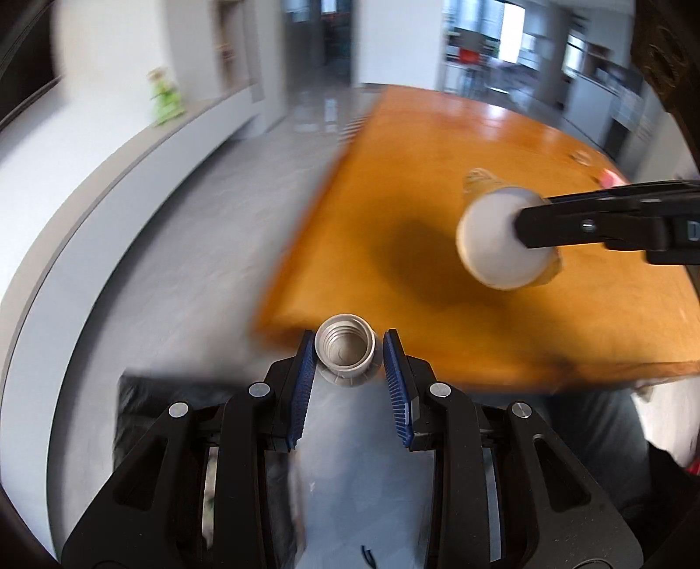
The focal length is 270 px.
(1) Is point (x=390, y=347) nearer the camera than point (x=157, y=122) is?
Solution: yes
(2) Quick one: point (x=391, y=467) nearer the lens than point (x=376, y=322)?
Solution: no
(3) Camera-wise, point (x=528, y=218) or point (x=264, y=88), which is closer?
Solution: point (x=528, y=218)
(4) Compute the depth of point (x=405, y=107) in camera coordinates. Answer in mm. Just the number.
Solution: 465
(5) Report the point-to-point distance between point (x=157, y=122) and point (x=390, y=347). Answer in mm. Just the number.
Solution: 1287
